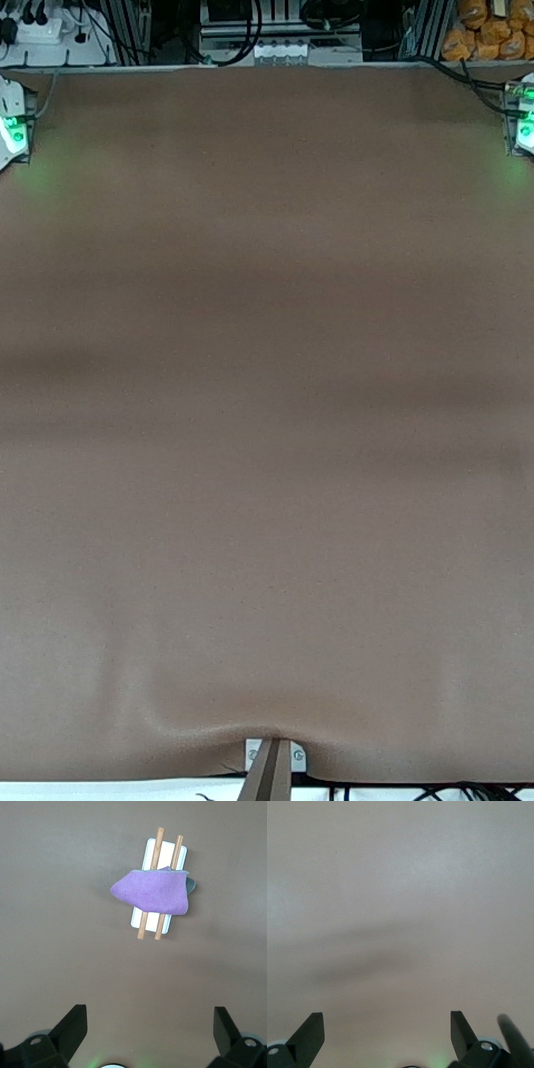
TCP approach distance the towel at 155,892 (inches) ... 12.4
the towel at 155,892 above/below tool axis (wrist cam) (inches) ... 5.1 up
